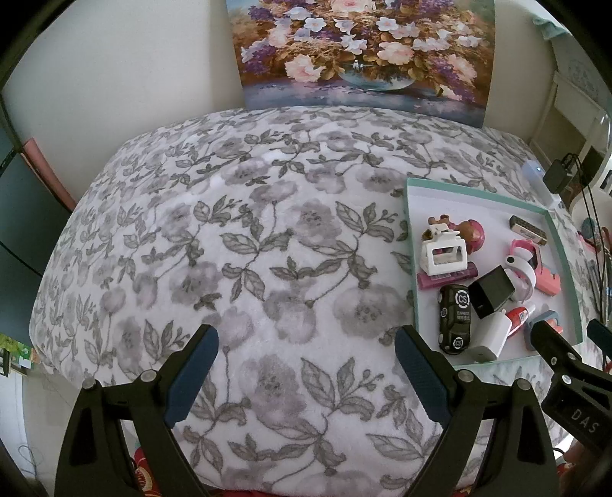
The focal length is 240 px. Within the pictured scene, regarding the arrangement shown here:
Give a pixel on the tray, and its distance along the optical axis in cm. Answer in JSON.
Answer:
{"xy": [411, 244], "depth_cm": 23.6}

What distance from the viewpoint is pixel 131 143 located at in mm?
537

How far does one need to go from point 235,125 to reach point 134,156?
325 mm

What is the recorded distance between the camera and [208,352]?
97 mm

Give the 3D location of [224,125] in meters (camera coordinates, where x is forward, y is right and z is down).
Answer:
(0.459, -0.188, -0.320)

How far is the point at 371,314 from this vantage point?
9.07 inches

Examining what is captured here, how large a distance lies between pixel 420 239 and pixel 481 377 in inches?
7.10

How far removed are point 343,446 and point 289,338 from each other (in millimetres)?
124

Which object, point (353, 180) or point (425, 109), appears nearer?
point (353, 180)

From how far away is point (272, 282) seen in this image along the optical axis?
25.9 cm

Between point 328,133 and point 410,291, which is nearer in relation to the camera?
point 410,291

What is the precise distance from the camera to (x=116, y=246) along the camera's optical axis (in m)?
0.319

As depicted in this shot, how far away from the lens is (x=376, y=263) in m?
0.257

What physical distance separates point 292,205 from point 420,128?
0.335m

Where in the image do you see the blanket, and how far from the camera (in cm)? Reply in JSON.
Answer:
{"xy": [229, 249], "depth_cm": 28.7}

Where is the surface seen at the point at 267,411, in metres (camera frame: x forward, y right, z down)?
(0.192, -0.036, 0.143)

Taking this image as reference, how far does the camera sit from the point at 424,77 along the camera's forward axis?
344mm

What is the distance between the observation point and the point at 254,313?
0.799 ft

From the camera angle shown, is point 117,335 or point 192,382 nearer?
point 192,382
